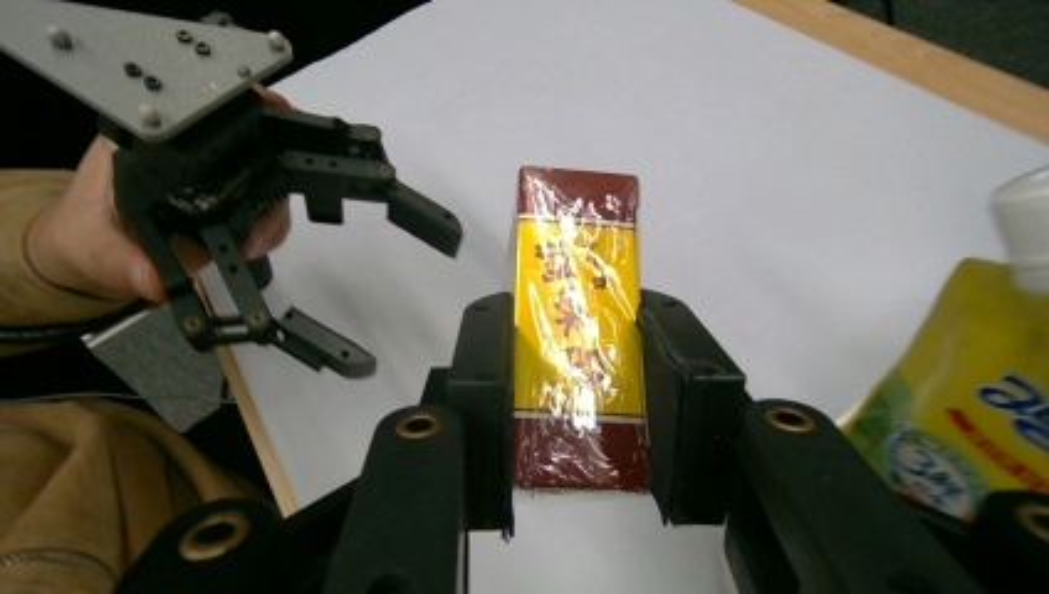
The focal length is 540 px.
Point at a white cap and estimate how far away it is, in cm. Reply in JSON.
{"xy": [1020, 194], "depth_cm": 10.3}
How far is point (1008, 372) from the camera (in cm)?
13.6
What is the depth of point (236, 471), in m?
0.38
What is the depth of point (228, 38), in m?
0.19
